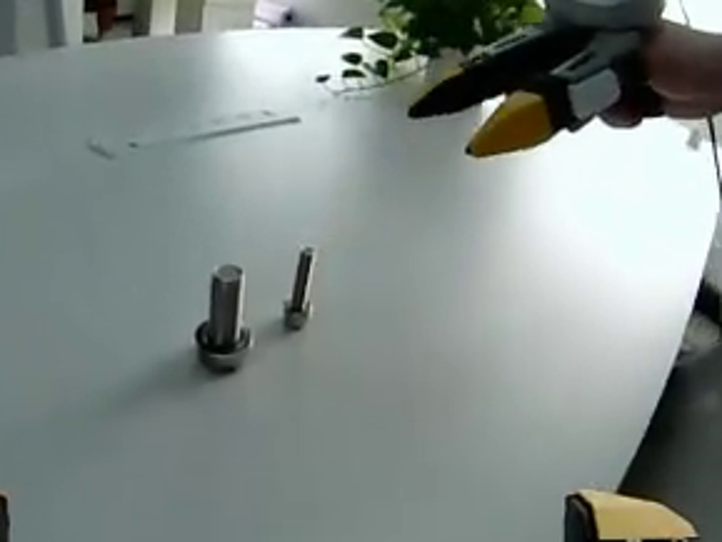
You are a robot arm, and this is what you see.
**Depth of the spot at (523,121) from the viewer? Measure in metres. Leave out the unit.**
0.278

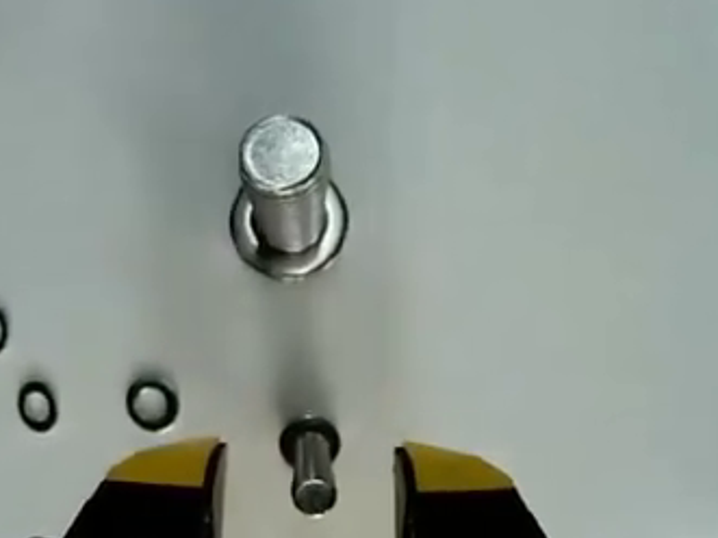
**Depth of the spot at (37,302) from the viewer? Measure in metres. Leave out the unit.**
0.141

